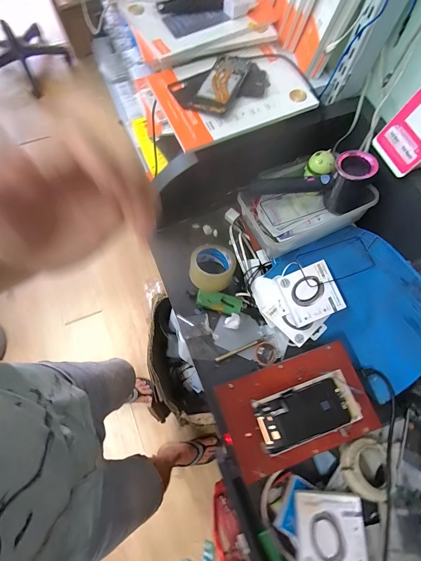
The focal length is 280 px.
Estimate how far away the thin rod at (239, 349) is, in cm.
60.7
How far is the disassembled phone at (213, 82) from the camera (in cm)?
52.5
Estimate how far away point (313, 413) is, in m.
0.445
